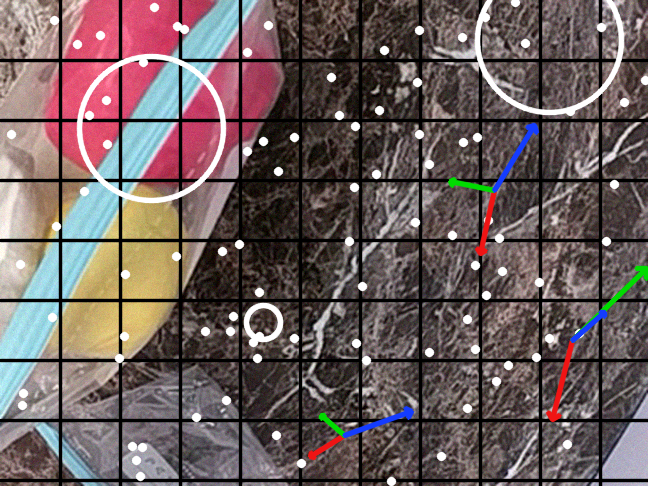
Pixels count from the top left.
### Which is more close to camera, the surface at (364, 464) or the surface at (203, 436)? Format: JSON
{"value": "surface at (203, 436)"}

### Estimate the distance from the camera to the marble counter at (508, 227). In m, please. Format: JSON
{"value_m": 0.384}

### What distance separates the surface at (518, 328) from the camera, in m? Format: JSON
{"value_m": 0.425}

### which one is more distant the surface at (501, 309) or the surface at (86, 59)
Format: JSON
{"value": "surface at (501, 309)"}

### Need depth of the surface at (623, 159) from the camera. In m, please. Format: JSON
{"value_m": 0.390}

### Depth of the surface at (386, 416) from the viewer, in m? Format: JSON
{"value_m": 0.423}

